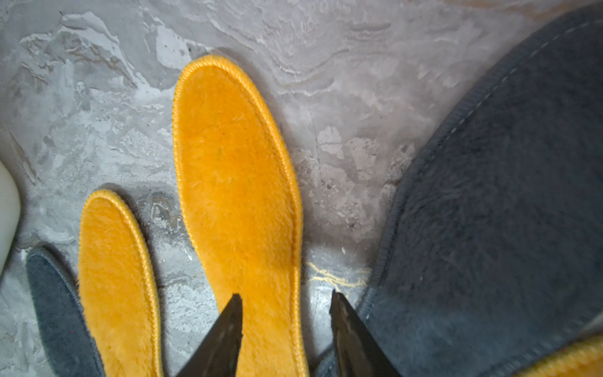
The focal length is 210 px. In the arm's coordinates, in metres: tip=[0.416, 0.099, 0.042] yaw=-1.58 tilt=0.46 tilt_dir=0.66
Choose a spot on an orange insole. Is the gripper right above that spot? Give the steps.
Orange insole: at (237, 182)
Where the gripper would land: (301, 282)
Error right in the image ≈ -0.038 m
Error up in the image ≈ 0.050 m
Image right, in the arm's axes = (cos(yaw), sin(yaw)) = (cos(-1.58), sin(-1.58)) = (-0.009, -1.000)
Image up, in the arm's axes = (-sin(yaw), cos(yaw)) = (1.000, -0.009)
Move = error right × image right + error up × image up = -0.038 × (-0.009, -1.000) + 0.050 × (1.000, -0.009) = (0.050, 0.038) m
New position = tip + move = (0.416, 0.099) + (0.050, 0.038) = (0.466, 0.137) m
Distance to move = √(0.050² + 0.038²) = 0.063 m
Lined up (within 0.02 m)? 0.063 ≥ 0.02, so no
